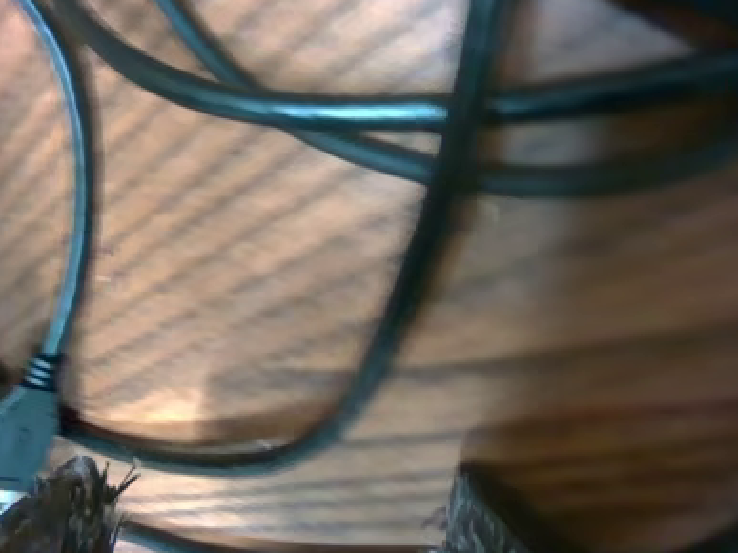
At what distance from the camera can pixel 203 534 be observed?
5.18 inches

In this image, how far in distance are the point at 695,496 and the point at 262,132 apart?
0.080m

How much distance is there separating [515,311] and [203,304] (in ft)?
0.188

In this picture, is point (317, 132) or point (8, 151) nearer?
point (317, 132)

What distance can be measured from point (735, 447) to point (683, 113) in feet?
0.135

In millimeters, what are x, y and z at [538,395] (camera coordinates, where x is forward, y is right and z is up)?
(91, 23, -17)

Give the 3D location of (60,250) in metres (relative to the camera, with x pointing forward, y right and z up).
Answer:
(0.129, -0.068, 0.006)

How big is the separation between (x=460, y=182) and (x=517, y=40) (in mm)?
19

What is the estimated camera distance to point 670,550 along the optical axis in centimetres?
8.9

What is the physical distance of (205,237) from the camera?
0.362 ft

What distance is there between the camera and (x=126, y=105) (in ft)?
0.363

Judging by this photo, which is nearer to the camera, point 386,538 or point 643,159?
point 643,159

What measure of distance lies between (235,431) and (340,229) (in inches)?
1.91

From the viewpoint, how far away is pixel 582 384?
88mm

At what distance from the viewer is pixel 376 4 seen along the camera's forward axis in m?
0.086

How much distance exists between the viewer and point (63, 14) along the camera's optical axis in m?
0.112

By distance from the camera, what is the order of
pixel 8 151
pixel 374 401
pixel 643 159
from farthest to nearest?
1. pixel 8 151
2. pixel 374 401
3. pixel 643 159

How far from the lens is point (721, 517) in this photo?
85mm

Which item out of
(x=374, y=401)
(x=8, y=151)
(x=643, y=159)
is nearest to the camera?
(x=643, y=159)

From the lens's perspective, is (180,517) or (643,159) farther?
(180,517)

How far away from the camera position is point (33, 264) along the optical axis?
135 millimetres

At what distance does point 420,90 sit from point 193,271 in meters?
0.054

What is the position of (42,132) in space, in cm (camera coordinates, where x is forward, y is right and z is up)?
(12.2, -6.9, 3.1)
